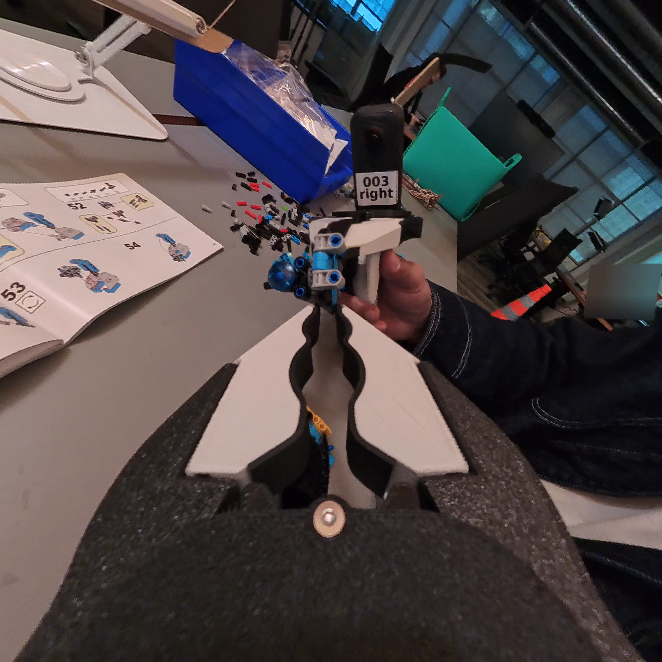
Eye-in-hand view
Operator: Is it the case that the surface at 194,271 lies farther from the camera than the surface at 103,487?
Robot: Yes.
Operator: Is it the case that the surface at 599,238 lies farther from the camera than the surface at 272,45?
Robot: Yes.
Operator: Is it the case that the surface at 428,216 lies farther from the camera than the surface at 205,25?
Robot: Yes.
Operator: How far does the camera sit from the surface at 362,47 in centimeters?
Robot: Estimated at 466.6 centimeters.
